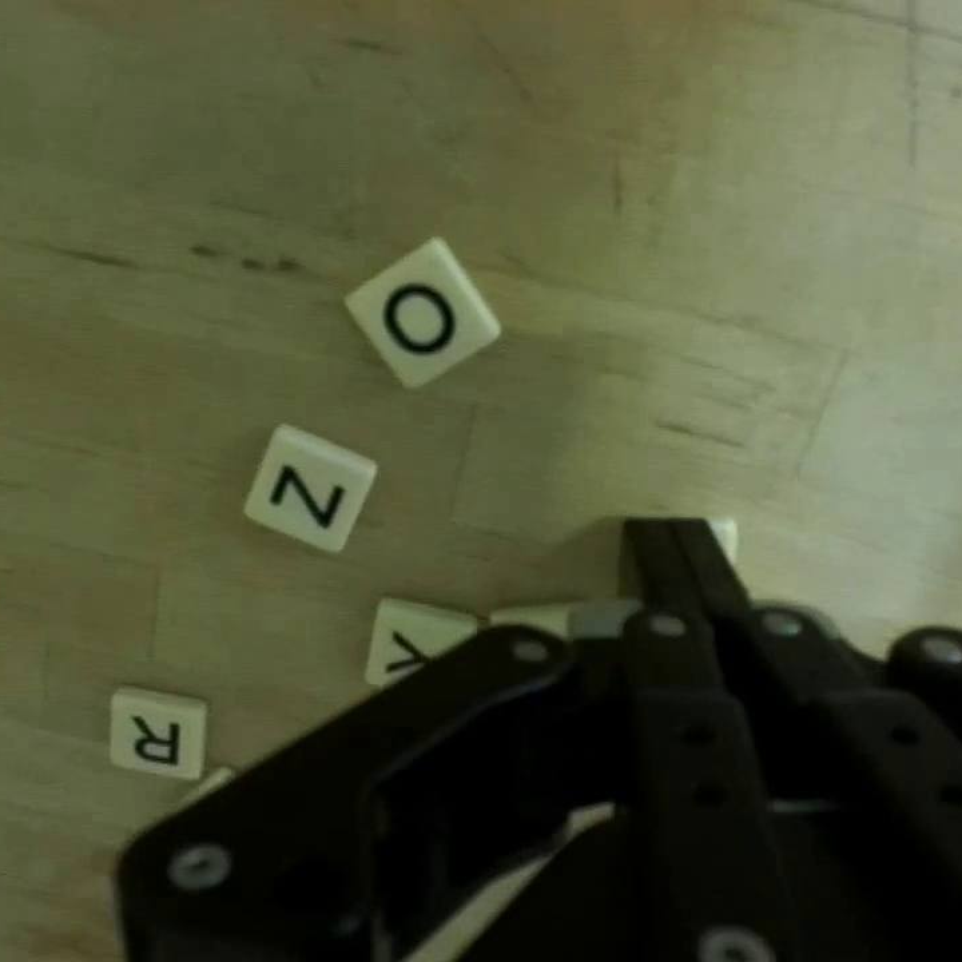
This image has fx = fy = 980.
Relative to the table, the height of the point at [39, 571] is 0.0 cm.
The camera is 15.5 cm above the table.
